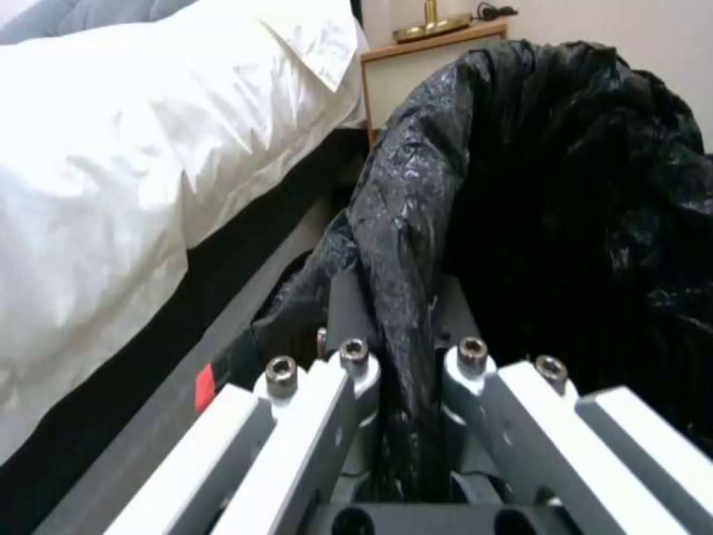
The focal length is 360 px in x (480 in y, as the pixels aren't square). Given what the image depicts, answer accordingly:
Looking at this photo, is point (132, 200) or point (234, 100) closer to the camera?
point (132, 200)

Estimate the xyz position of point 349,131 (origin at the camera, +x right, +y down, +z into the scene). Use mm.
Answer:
(-21, -309, 1115)

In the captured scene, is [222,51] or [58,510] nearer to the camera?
[58,510]

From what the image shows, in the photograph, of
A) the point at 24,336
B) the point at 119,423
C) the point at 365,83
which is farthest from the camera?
the point at 365,83

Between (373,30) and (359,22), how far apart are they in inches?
2.24

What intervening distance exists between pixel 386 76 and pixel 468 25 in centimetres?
24.7

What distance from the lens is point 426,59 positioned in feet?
3.19

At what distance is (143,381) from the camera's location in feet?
1.61

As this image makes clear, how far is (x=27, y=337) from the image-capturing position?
340mm

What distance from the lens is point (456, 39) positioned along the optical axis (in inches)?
36.67

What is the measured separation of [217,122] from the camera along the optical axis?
566 mm

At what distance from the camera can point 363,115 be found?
112.1 cm

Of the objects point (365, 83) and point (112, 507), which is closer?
point (112, 507)

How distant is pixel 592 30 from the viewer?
107.5cm

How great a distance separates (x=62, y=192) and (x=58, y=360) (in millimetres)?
130

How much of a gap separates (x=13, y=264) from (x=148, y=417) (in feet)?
0.76

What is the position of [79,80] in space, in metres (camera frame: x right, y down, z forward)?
(-0.311, -0.156, 0.403)

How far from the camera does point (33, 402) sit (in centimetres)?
35.9

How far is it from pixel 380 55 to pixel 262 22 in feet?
1.27

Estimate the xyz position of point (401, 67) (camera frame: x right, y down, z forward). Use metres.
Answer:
(0.126, -0.413, 1.007)

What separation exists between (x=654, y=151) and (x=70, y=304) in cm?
48.4

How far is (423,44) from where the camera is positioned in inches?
37.99

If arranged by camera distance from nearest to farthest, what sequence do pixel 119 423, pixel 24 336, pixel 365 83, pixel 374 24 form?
pixel 24 336 < pixel 119 423 < pixel 365 83 < pixel 374 24
